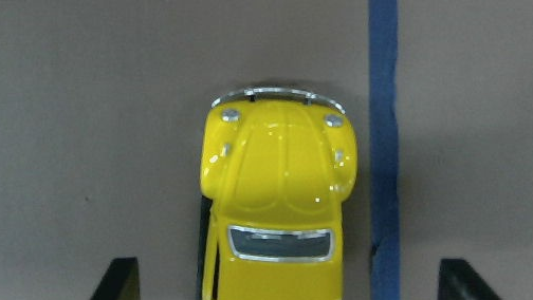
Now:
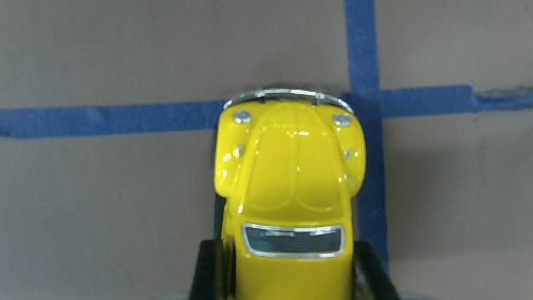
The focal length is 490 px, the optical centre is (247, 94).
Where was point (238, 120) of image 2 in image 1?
moved
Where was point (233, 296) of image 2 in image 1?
moved
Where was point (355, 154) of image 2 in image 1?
moved
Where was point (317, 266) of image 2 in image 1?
moved
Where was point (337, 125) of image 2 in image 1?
moved
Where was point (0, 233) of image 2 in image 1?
out of view
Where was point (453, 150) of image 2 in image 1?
out of view
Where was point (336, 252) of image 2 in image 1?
moved
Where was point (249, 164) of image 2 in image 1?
moved
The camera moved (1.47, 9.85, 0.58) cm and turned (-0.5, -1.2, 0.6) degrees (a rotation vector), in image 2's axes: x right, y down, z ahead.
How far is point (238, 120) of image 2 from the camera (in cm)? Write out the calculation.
Same point in image 1: it moved, so can't triangulate
Estimated depth: about 15.0 cm
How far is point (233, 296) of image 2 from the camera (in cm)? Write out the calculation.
Same point in image 1: it moved, so can't triangulate
Estimated depth: about 14.1 cm
